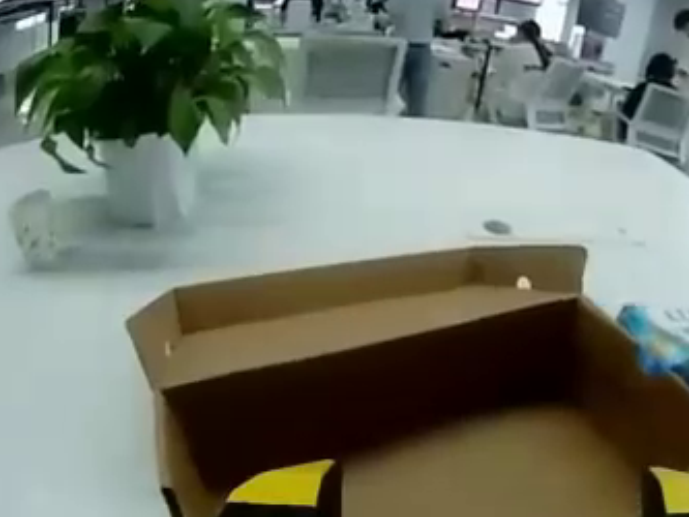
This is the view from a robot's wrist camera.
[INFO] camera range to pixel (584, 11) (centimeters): 288.9
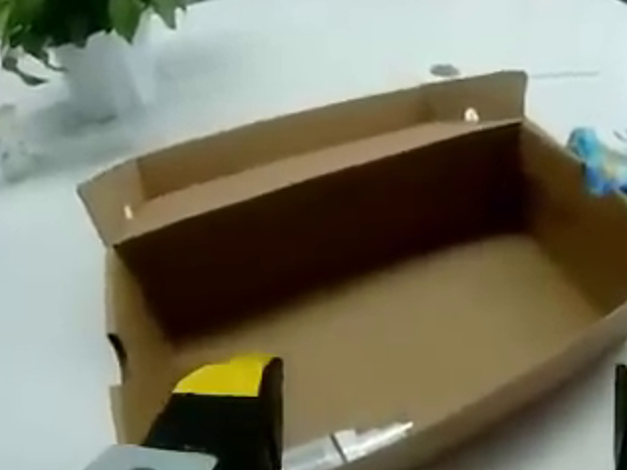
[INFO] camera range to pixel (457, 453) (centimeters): 20.5
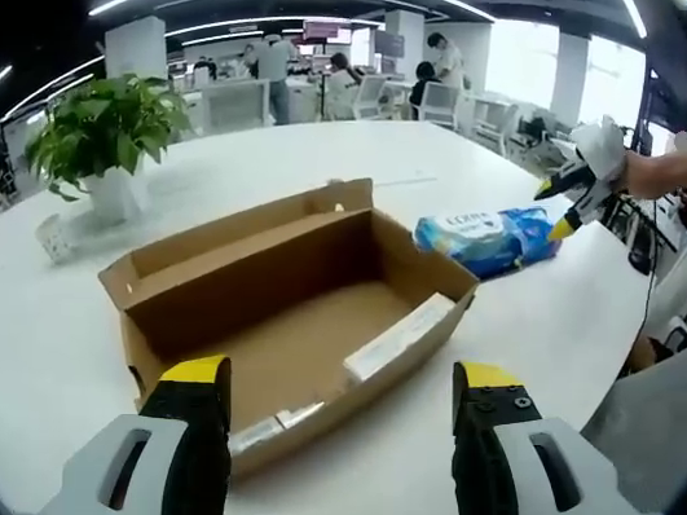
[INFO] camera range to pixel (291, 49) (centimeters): 219.9
